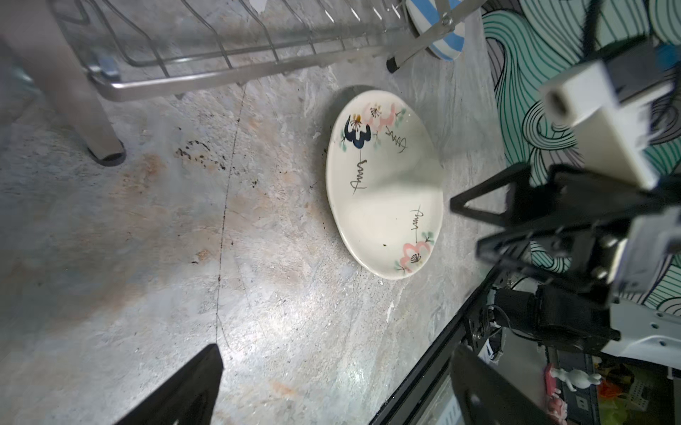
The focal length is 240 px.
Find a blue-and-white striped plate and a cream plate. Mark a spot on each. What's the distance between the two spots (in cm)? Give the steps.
Blue-and-white striped plate: at (448, 47), depth ≈ 40.4 cm
Cream plate: at (384, 169), depth ≈ 29.2 cm
Gap in the image plane ≈ 25.1 cm
Depth gap = 40.4 − 29.2 = 11.2 cm
Total distance = √(gap in the image plane² + depth gap²) = √(25.1² + 11.2²) = 27.5 cm
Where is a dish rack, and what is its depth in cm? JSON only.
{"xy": [100, 45], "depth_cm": 14.1}
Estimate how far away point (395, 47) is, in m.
0.323
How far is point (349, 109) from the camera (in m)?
0.239
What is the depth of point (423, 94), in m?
0.358
